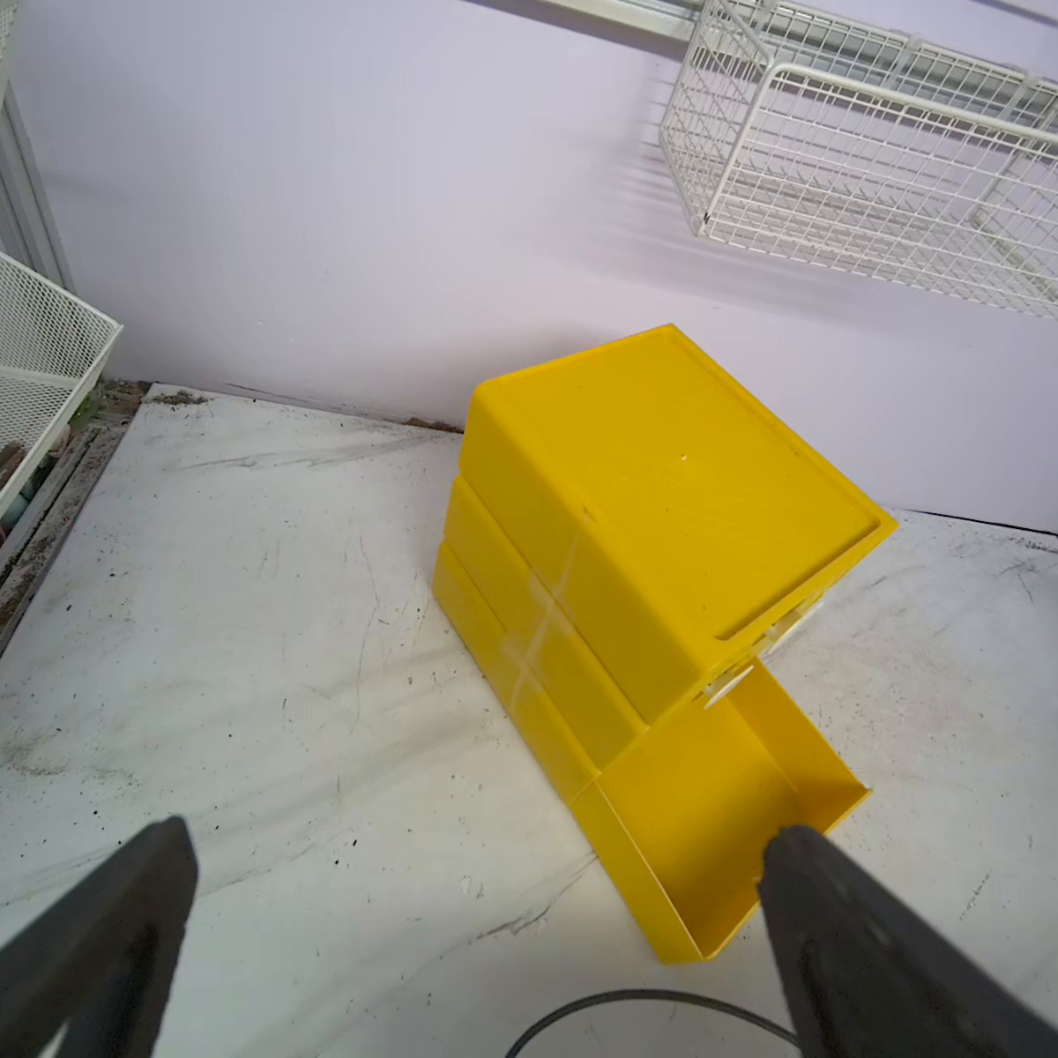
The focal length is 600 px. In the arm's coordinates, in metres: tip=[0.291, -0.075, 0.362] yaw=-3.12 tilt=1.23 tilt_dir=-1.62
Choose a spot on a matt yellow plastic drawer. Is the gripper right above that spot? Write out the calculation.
Matt yellow plastic drawer: at (685, 526)
Spot straight below the gripper: (367, 1042)
Error right in the picture ≈ 0.136 m
Error up in the picture ≈ 0.194 m
Picture right, in the arm's axes = (cos(yaw), sin(yaw)) = (cos(-3.12), sin(-3.12)) = (-1.000, -0.022)
Picture up, in the arm's axes = (-sin(yaw), cos(yaw)) = (0.022, -1.000)
Move = error right × picture right + error up × picture up = 0.136 × (-1.000, -0.022) + 0.194 × (0.022, -1.000) = (-0.132, -0.197) m
Goal = tip + move = (0.291, -0.075) + (-0.132, -0.197) = (0.159, -0.272) m
Distance to move = √((-0.132)² + (-0.197)²) = 0.237 m
Lined up (within 0.02 m)? 0.237 ≥ 0.02, so no
